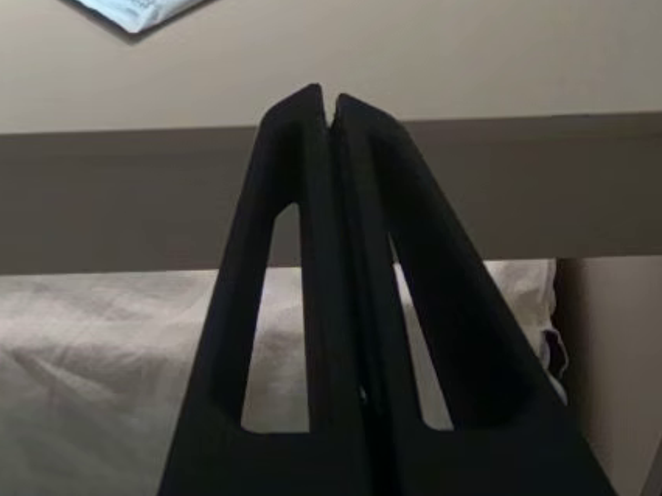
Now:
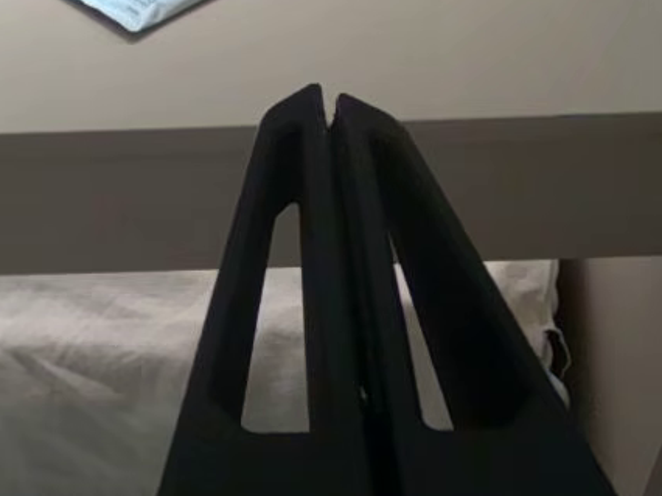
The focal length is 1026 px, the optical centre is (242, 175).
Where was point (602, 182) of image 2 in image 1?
[599, 182]
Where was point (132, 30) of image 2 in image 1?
[132, 31]
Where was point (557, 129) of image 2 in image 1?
[554, 130]
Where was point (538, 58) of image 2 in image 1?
[535, 59]
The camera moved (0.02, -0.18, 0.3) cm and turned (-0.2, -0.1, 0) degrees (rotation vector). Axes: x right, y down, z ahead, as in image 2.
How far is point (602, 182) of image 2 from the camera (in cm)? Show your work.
Same point in image 1: (599, 182)
Lens distortion: small
With the camera's turn undone = (599, 182) rotated by (0.2, 0.1, 0) degrees = (601, 178)
Disparity in y = 178 - 182 = -4 px, too small to triangulate
Depth by eye ≈ 49.1 cm
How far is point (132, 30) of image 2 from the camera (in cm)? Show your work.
Same point in image 1: (132, 31)
Lens distortion: small
With the camera's turn undone = (132, 31) rotated by (0.2, 0.1, 0) degrees = (134, 27)
Disparity in y = 27 - 30 = -3 px, too small to triangulate
Depth by eye ≈ 53.3 cm
